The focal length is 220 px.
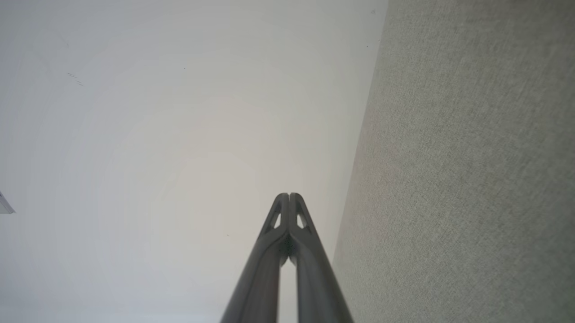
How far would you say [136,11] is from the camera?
0.400m
